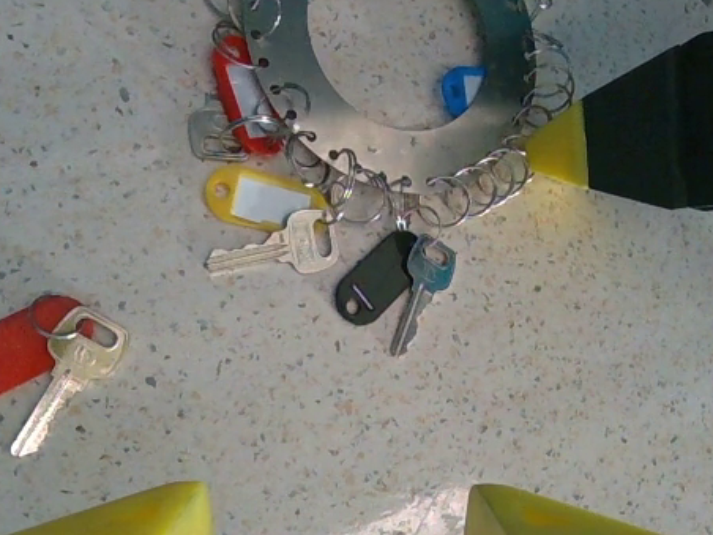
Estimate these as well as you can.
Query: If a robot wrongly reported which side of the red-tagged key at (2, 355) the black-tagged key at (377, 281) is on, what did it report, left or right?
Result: Left
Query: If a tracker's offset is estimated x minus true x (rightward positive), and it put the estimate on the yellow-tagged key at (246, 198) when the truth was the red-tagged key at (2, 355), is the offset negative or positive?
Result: Positive
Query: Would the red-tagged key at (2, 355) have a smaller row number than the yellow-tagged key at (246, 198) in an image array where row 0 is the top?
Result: No
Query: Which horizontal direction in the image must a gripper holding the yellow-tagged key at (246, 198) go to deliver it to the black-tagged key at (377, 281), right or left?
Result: Right
